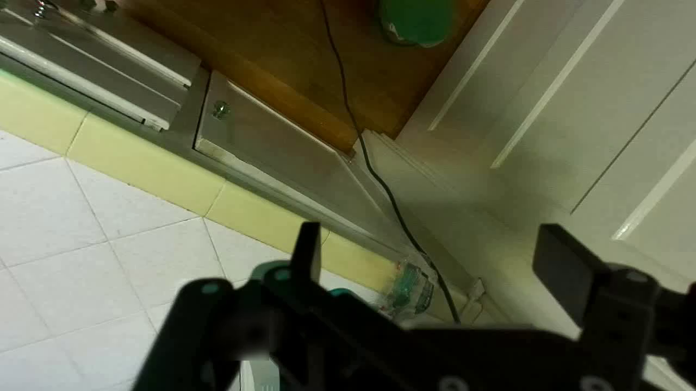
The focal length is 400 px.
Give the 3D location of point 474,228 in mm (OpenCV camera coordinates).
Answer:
(272, 68, 867)

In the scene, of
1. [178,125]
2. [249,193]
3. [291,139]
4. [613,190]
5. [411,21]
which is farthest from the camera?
[411,21]

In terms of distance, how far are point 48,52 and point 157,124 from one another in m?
0.152

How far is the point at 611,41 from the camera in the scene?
0.926 meters

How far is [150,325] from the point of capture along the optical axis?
0.536 metres

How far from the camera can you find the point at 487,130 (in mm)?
1175

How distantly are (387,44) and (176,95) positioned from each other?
3.042 feet

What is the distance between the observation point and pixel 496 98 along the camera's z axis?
1.202 meters

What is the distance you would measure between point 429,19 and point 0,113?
1.138 metres

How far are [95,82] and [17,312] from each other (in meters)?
0.296

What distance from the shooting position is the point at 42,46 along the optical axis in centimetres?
50.3

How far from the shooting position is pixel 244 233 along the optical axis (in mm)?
522

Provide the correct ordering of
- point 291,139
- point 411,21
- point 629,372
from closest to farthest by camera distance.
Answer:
point 629,372, point 291,139, point 411,21

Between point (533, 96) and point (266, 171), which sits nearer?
point (266, 171)

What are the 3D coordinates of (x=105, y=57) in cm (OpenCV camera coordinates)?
(-39.0, -22.3, 63.6)

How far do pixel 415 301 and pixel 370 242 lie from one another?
11.5cm

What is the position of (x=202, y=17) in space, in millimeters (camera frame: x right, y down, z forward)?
(-454, -553, 1227)

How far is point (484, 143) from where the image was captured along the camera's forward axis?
1158mm

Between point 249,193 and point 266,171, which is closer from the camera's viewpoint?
point 249,193

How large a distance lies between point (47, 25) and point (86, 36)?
0.093 metres

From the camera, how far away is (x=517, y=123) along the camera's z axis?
1083 millimetres

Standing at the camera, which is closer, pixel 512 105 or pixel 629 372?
pixel 629 372

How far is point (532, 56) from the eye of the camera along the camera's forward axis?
3.742 feet
